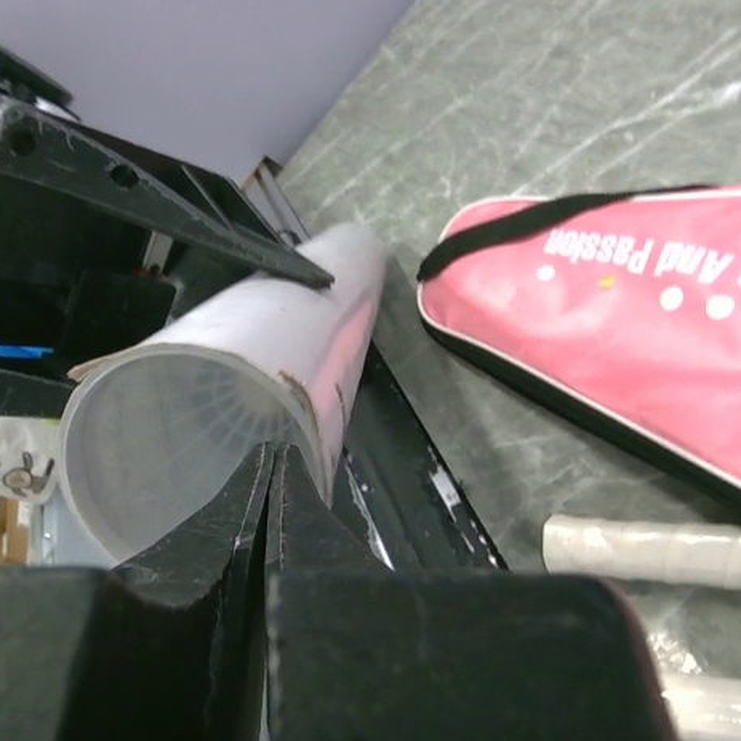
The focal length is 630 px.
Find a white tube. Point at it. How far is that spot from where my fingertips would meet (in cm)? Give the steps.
Where the fingertips would meet: at (275, 459), depth: about 14.9 cm
White tube: at (714, 556), depth: about 25.5 cm
Forward = object depth - fingertip depth = 25.5 - 14.9 = 10.6 cm
Right of the fingertips: about 17.6 cm
Down from the fingertips: about 5.3 cm
Distance = sqrt(forward^2 + right^2 + down^2) = sqrt(10.6^2 + 17.6^2 + 5.3^2) = 21.2 cm
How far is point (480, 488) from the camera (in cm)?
37.7
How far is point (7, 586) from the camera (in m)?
0.033
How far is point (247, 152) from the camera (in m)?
0.748
